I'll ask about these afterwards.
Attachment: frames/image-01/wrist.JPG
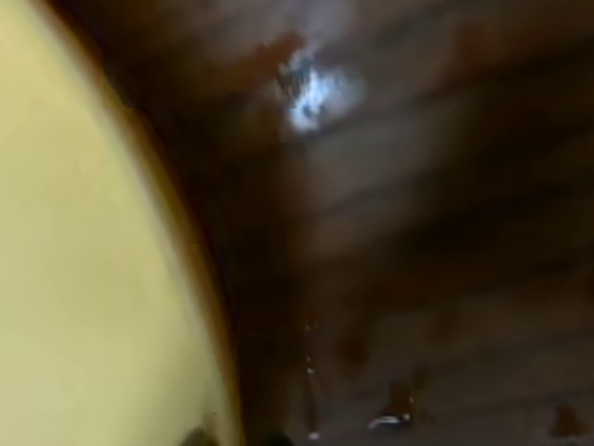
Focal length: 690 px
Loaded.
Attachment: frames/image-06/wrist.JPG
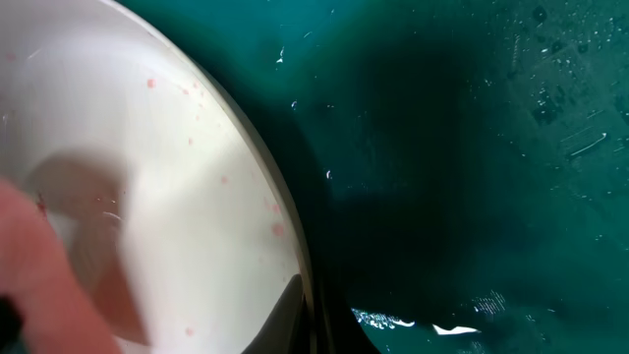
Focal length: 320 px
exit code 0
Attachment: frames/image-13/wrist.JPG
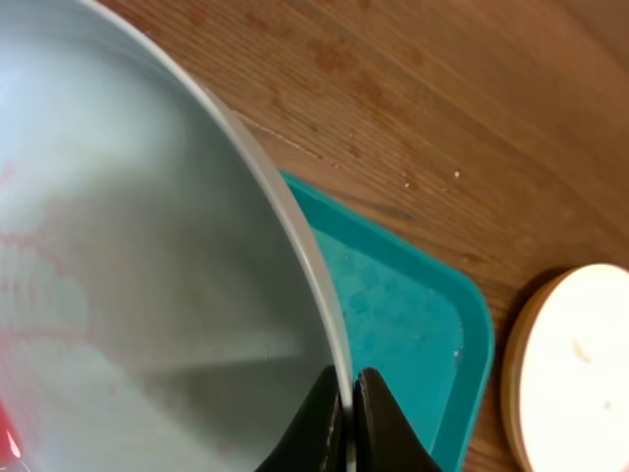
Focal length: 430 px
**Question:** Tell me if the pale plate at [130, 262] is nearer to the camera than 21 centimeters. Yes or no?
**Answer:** yes

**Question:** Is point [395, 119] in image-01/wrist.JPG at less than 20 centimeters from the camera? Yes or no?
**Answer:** yes

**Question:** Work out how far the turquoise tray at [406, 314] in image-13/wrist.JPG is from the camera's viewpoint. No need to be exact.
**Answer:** about 27 centimeters

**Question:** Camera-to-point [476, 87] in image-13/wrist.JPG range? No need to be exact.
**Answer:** about 31 centimeters

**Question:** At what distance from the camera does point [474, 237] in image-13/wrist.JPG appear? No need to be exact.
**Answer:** about 30 centimeters

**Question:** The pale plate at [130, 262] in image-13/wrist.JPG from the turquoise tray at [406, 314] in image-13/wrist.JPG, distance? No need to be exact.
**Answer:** about 19 centimeters

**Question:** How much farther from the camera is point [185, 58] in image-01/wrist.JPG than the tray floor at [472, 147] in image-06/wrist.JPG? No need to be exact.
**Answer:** 3 centimeters

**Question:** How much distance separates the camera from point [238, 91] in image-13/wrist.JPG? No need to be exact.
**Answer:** about 25 centimeters

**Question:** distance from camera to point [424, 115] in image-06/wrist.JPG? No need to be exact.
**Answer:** about 8 centimeters

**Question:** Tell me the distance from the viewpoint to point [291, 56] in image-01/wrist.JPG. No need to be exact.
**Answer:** about 11 centimeters

